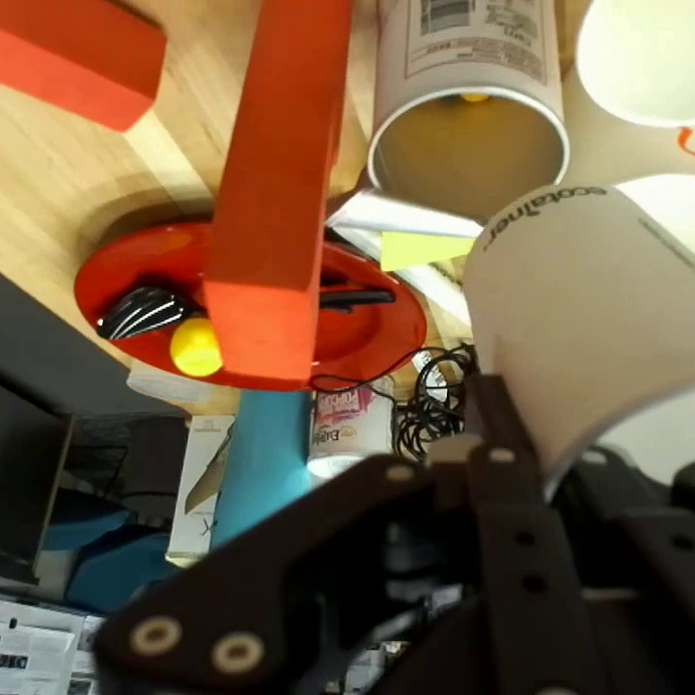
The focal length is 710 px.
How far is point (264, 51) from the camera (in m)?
0.277
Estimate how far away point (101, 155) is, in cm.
40.6
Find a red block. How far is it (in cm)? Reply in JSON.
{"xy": [73, 51], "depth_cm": 29.1}
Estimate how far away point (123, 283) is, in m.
0.500
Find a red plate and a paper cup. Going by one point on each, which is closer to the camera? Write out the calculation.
Red plate: pixel (365, 339), depth ≈ 56.2 cm
Paper cup: pixel (463, 151), depth ≈ 30.2 cm
Depths: 30.2 < 56.2
Answer: paper cup
